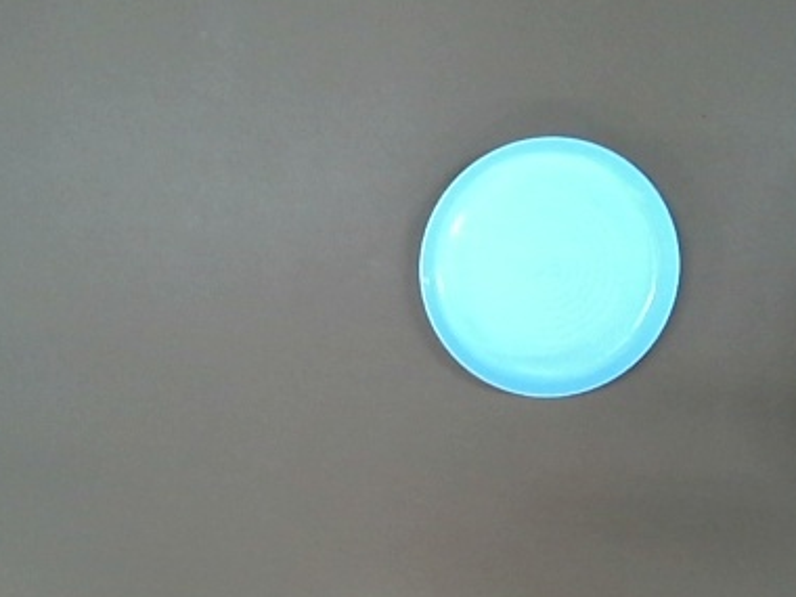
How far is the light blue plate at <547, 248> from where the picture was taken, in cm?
59.4 cm
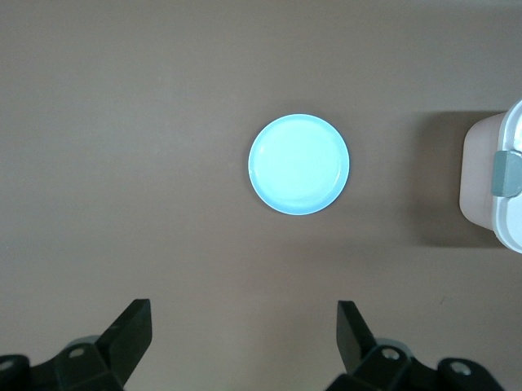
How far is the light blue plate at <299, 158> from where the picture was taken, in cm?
59.4 cm
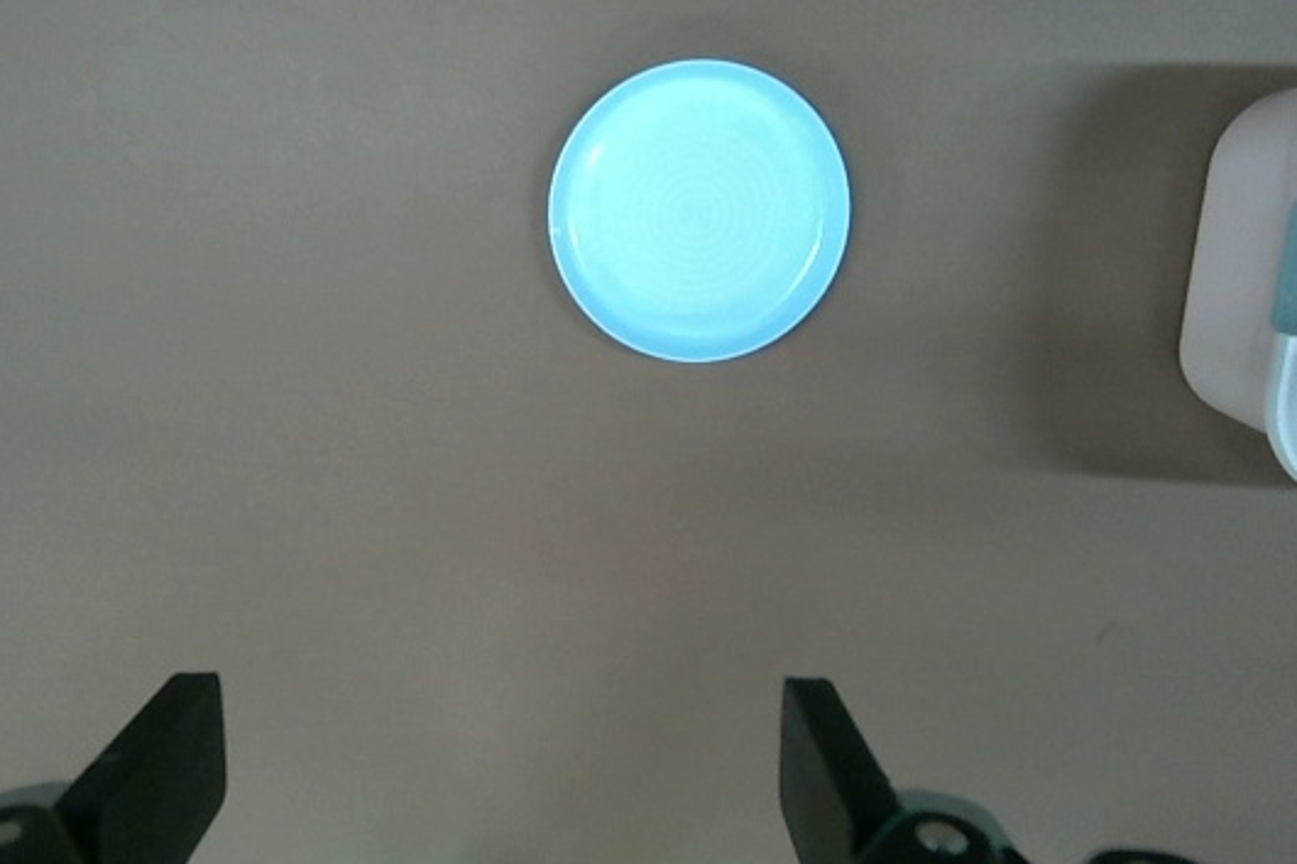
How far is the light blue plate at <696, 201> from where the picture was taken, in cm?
60.1 cm
